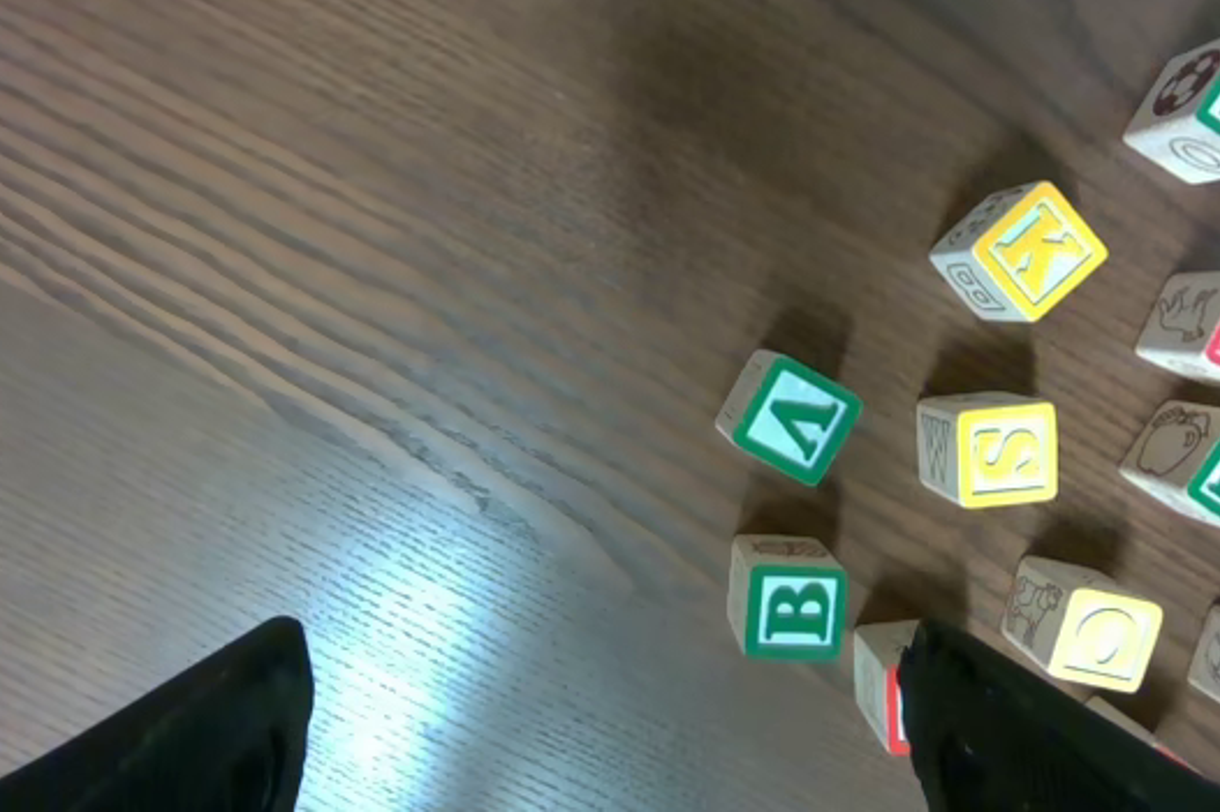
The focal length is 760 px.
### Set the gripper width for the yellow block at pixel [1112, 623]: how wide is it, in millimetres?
30 mm.

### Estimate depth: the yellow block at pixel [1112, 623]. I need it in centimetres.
23.1 cm.

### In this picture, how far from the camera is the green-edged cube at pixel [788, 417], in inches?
8.8 in.

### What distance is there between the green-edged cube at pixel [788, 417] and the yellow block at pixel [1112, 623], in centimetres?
12.2 cm.

